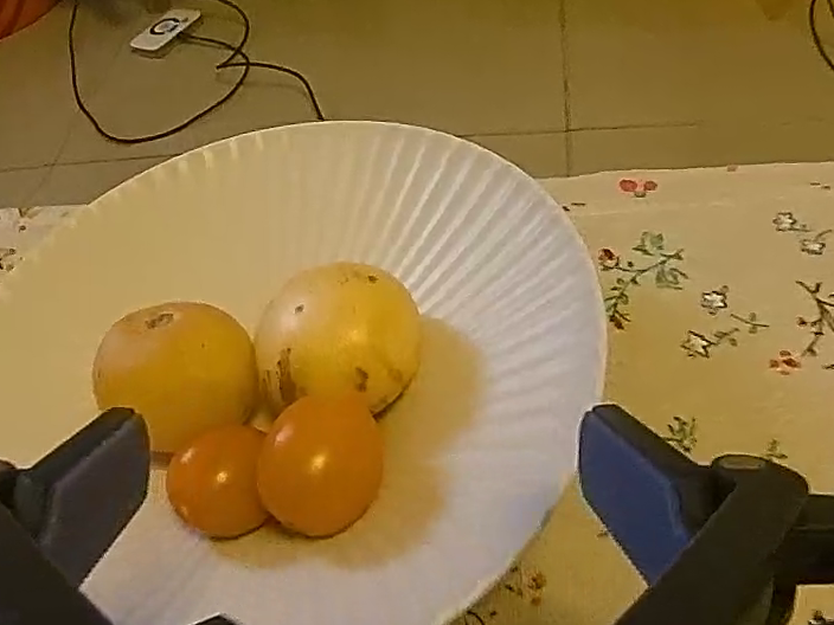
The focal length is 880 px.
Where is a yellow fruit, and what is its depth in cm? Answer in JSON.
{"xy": [177, 361], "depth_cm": 24.7}
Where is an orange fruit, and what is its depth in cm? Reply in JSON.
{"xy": [321, 462], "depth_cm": 21.5}
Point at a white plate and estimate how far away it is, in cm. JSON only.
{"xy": [223, 221], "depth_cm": 31.1}
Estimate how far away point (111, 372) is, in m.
0.25
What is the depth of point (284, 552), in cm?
22.3
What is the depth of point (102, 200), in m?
0.32
